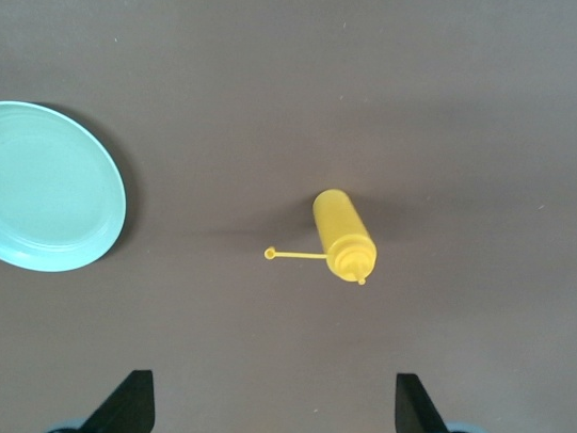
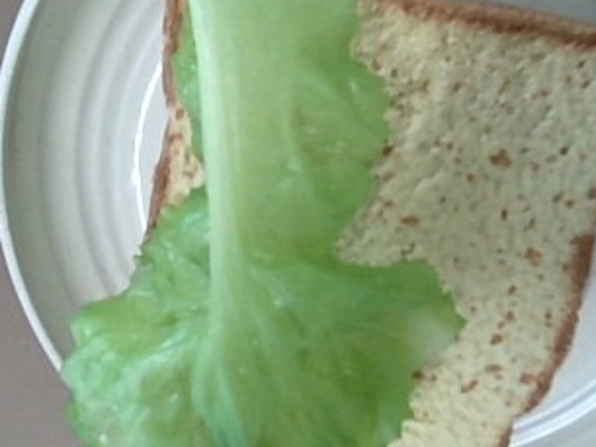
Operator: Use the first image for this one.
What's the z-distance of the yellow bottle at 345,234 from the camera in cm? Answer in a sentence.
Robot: The yellow bottle at 345,234 lies at roughly 38.3 cm from the camera.
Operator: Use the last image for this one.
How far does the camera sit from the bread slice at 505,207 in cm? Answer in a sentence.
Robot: The camera depth at the bread slice at 505,207 is 17.9 cm.
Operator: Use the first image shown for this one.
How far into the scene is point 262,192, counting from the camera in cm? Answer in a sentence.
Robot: The distance between the lens and point 262,192 is 50.4 cm.
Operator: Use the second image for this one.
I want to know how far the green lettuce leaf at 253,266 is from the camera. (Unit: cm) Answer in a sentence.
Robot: Seen from the camera, the green lettuce leaf at 253,266 lies at a depth of 13.2 cm.
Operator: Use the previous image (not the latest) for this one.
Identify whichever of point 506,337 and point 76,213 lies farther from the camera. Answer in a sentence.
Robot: Given point 506,337 and point 76,213, the farther one from the lens is point 506,337.
